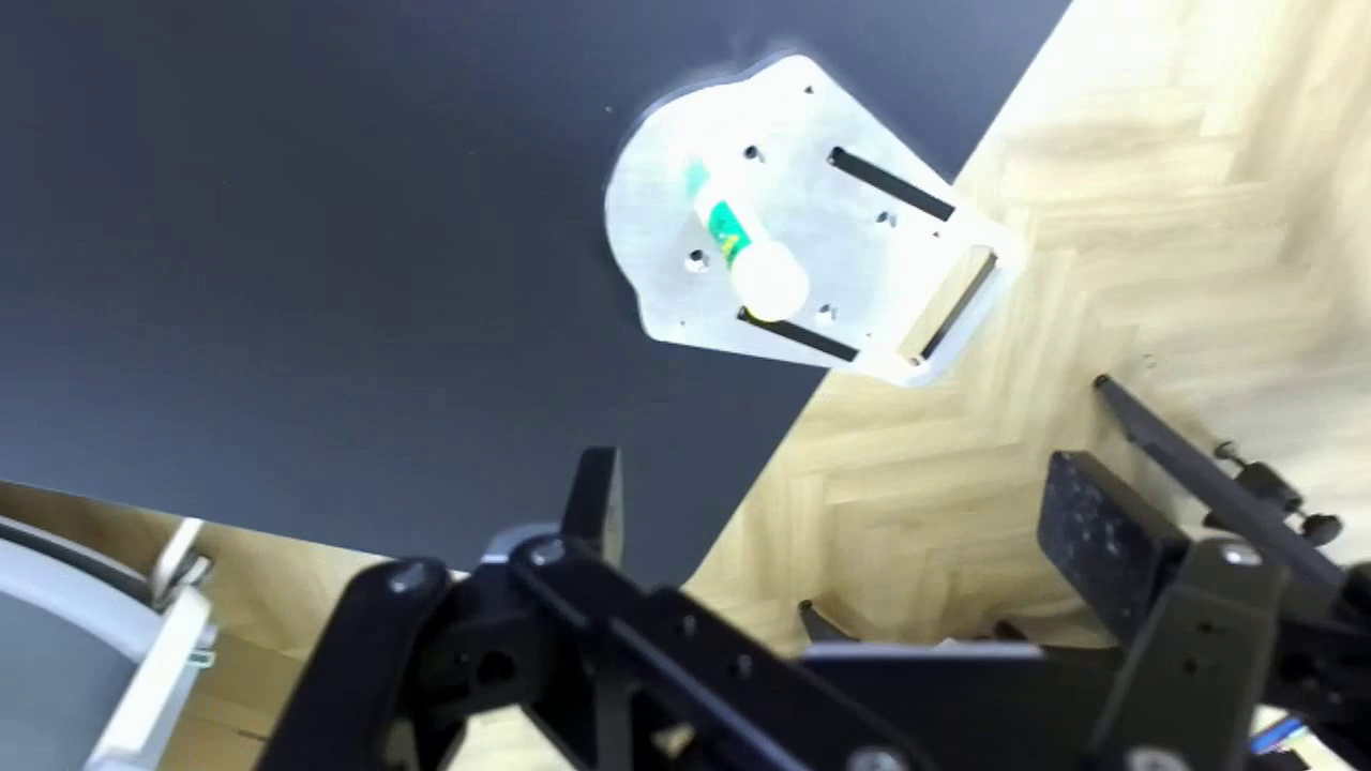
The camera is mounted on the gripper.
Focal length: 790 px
**From this photo, how wide is the plate at <819, 203>?
1: 3.7 inches 2: 13.1 inches 3: 6.9 inches 4: 24.7 inches**
3

**Calculate the distance from the glue stick at <729, 229> to the plate at <819, 203>.
1: 5.9 inches 2: 3.6 inches 3: 2.3 inches 4: 9.5 inches**
2

